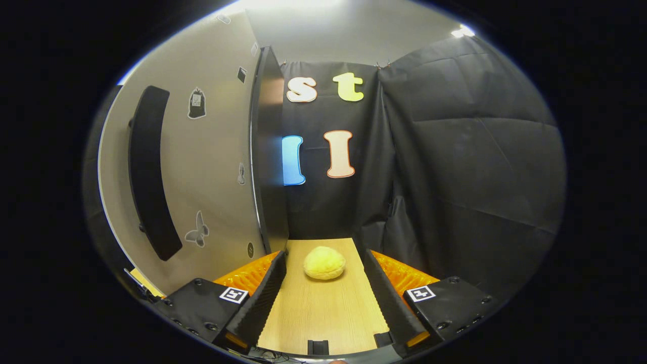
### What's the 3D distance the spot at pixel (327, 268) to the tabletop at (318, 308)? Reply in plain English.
~167 mm

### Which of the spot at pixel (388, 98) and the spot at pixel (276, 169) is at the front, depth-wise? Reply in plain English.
The spot at pixel (276, 169) is closer to the camera.

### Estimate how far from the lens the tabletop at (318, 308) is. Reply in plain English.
The tabletop at (318, 308) sits about 359 mm away.

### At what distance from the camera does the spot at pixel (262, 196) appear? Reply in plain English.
Looks like 378 mm.

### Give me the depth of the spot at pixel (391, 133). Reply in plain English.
Depth: 833 mm.

